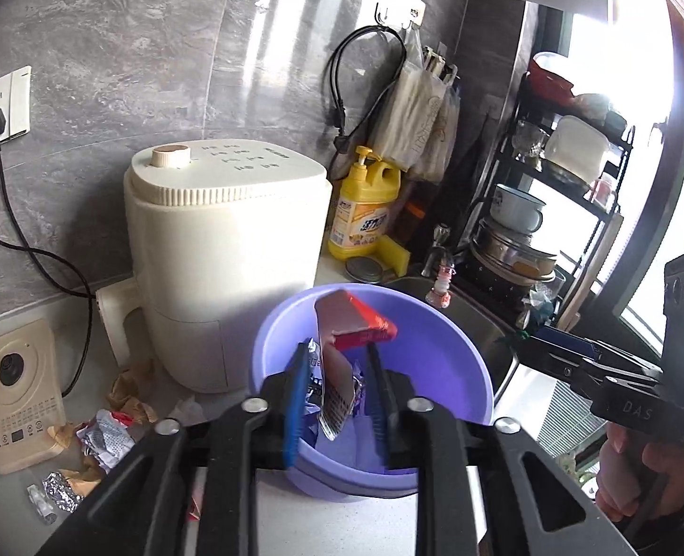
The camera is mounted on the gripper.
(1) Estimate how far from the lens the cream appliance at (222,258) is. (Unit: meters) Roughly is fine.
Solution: 0.21 meters.
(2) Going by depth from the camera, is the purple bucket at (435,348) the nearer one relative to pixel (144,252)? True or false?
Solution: False.
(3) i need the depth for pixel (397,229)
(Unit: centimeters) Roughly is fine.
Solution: The depth is 74 centimeters.
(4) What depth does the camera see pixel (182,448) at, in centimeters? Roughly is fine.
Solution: Depth: 6 centimeters.
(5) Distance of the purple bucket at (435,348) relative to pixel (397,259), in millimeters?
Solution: I'd say 370 millimeters.
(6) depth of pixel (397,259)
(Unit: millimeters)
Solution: 624 millimeters from the camera.
